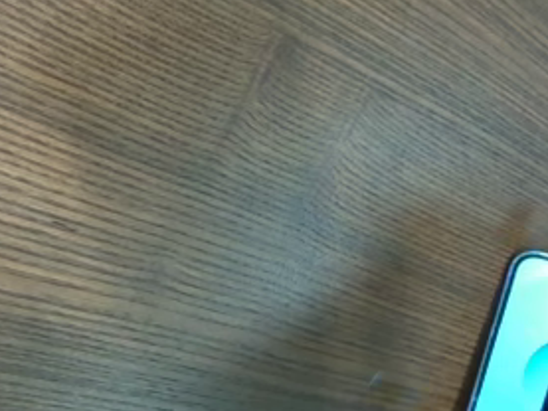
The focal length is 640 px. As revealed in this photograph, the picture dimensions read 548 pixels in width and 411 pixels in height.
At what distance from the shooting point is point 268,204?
7.70 inches

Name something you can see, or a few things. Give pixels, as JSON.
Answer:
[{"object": "phone", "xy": [529, 408]}]

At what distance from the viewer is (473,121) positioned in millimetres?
226

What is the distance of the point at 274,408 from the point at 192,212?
0.082 meters

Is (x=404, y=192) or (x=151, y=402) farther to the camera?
(x=404, y=192)

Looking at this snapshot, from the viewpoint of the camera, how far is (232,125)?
0.182m

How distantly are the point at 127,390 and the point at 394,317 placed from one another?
0.100 metres

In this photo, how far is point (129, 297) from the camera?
0.184m

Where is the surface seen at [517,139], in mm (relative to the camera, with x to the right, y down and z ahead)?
(89, -25, 240)

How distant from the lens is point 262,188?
19.3cm

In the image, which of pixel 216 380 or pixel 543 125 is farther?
pixel 543 125

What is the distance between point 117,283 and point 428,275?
0.382ft

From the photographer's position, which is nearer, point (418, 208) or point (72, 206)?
point (72, 206)

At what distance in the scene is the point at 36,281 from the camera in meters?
0.169

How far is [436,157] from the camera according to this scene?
22.3 cm

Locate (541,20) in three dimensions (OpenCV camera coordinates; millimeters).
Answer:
(93, -65, 226)

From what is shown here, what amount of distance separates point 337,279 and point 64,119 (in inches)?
4.19

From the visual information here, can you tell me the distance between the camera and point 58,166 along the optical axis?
0.162 meters
